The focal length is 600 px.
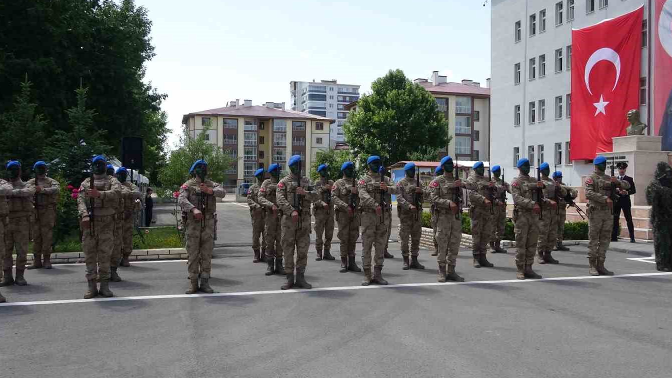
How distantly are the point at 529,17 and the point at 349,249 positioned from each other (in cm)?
3468

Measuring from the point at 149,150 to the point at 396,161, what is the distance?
962 inches

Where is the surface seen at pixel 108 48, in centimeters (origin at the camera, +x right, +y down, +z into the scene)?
(-957, -590, 2534)

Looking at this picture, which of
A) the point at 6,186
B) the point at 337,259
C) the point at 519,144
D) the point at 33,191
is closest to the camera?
the point at 6,186

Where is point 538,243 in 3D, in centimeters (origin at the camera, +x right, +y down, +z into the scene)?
(461, 123, 1352)

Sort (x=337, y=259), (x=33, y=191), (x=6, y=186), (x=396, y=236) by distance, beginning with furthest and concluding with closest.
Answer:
(x=396, y=236) → (x=337, y=259) → (x=33, y=191) → (x=6, y=186)

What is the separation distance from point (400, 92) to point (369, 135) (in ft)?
15.5

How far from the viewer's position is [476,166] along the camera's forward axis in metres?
12.9

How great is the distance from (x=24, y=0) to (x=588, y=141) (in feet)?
91.0

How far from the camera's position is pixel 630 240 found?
16.4 m

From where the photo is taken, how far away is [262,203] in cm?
1145

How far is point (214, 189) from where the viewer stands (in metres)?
9.61

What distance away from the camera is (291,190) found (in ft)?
32.9

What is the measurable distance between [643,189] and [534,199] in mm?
11040

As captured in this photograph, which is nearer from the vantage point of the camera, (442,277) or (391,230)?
(442,277)

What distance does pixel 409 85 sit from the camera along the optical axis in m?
54.7

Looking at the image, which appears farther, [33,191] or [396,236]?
[396,236]

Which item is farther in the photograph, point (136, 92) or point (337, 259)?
point (136, 92)

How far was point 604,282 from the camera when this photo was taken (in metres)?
10.00

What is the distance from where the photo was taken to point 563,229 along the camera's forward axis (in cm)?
1482

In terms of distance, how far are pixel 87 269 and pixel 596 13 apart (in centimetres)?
3368

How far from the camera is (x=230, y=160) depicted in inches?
2710

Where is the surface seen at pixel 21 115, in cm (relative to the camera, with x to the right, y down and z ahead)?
(-870, -204, 1673)
